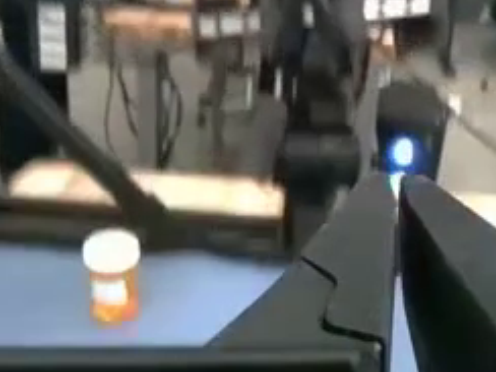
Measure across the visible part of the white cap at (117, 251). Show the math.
True size: about 4.7 cm
Endpoints: (82, 251), (139, 251)
Size in the image = 139 - 82 = 57 px
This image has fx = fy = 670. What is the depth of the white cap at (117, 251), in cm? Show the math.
Distance = focal length * true size / size in the image = 670 * 4.7 / 57 = 55.2 cm
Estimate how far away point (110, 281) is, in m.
0.552
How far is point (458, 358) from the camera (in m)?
0.075
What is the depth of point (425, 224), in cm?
8.6
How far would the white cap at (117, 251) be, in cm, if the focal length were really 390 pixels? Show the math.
Distance = focal length * true size / size in the image = 390 * 4.7 / 57 = 32.2 cm
